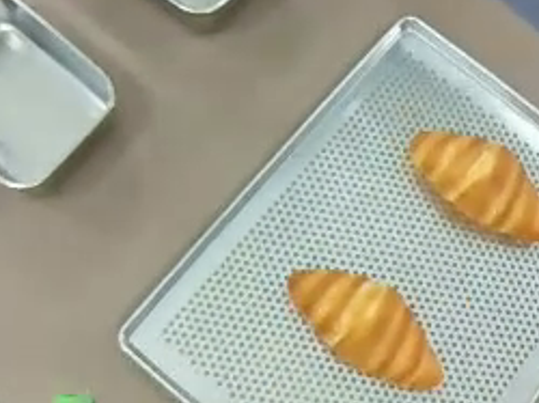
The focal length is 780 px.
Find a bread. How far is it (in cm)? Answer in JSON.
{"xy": [358, 315], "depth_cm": 60.6}
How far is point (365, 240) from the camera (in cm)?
67.2
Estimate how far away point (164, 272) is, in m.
0.651
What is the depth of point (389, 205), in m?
0.684
